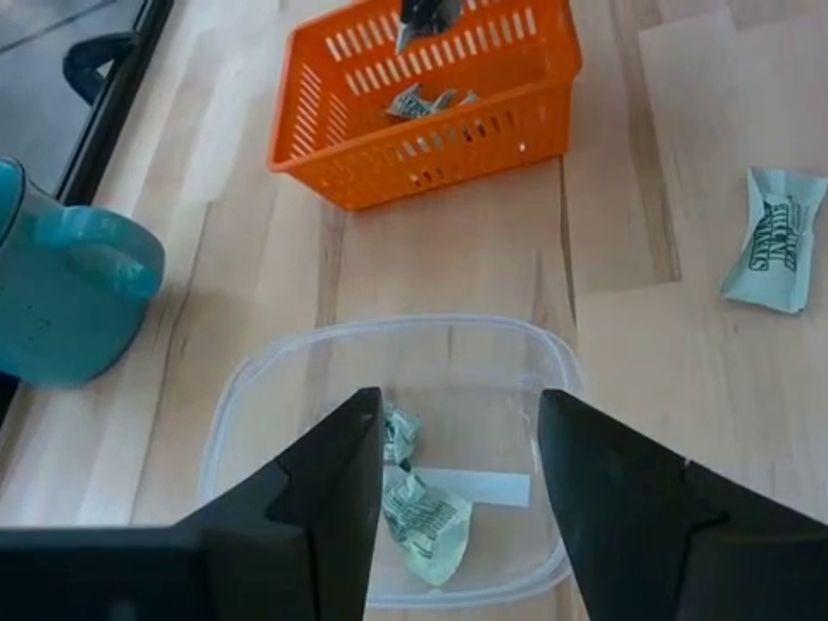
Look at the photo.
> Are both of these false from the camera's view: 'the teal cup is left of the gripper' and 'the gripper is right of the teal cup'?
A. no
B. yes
A. no
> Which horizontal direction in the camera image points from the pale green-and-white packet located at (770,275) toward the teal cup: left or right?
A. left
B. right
A. left
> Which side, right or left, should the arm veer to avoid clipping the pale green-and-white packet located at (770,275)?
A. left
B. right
A. left
